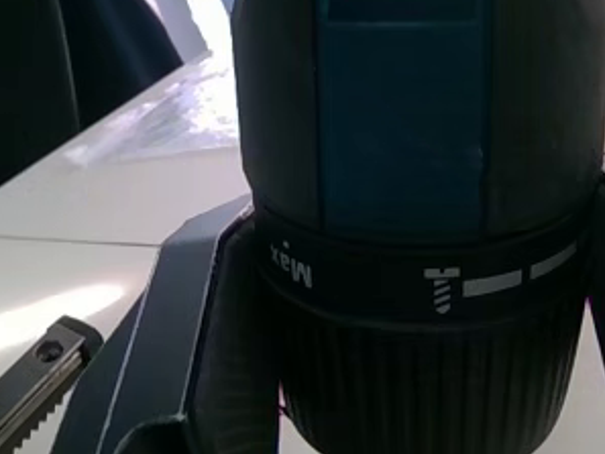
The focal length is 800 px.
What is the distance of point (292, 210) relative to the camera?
0.077 meters

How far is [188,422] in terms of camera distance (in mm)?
63

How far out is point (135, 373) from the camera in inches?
2.66

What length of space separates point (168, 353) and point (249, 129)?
0.076 ft

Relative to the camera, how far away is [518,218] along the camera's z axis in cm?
7.2

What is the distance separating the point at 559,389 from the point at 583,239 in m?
0.022

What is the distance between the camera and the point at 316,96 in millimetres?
69

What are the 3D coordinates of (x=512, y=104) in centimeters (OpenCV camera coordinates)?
(1.8, -1.0, 6.7)

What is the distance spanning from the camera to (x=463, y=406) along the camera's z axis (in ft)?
0.273

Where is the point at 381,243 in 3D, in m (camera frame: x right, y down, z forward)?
(0.007, 0.002, 0.073)

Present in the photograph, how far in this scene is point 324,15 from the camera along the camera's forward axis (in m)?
0.066

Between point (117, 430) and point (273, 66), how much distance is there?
0.033 meters

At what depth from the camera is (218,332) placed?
2.82 inches

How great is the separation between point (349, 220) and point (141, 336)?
0.021 metres

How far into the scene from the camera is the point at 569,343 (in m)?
0.088

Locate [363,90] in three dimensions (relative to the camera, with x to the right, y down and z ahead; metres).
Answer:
(0.005, -0.012, 0.068)
